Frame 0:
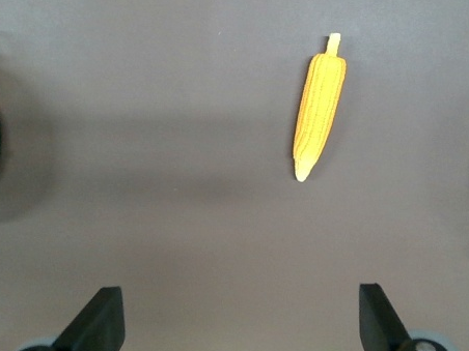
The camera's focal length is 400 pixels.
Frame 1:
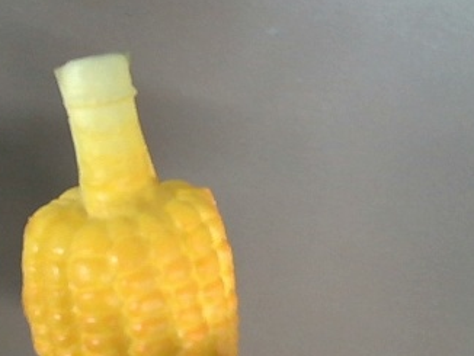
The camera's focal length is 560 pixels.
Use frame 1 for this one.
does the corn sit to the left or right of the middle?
Left
